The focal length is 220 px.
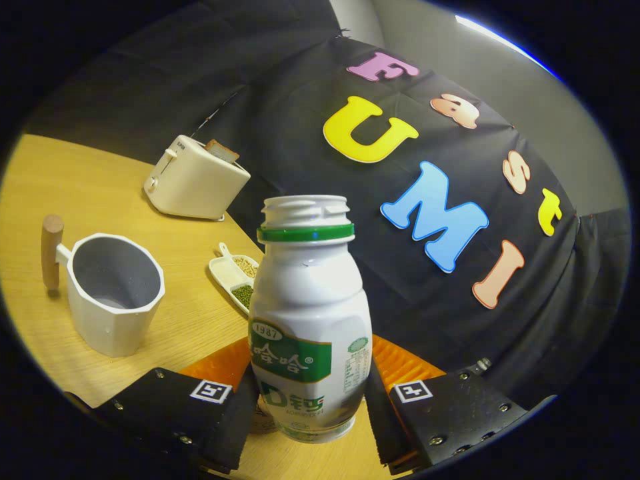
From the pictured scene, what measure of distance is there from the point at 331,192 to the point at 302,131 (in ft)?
1.042

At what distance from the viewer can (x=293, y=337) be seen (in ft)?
0.237

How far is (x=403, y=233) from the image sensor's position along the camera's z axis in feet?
2.195

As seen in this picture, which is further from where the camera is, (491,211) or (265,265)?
(491,211)

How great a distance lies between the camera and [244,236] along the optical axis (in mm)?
696

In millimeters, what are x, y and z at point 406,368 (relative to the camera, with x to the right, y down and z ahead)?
(44, 73, 85)

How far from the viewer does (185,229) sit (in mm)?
453

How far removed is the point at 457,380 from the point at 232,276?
40.2 centimetres

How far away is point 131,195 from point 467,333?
1156 millimetres

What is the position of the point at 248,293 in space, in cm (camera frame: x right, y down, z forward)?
(-13.1, 11.1, 37.3)

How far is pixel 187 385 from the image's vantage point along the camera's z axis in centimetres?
5.5

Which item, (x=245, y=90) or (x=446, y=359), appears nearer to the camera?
(x=446, y=359)

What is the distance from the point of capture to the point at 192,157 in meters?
0.409

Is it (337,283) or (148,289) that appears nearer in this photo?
(337,283)

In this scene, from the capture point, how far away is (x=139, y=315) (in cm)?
11.1

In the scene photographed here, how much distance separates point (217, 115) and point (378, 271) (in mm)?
1084

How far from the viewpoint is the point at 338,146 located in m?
0.725
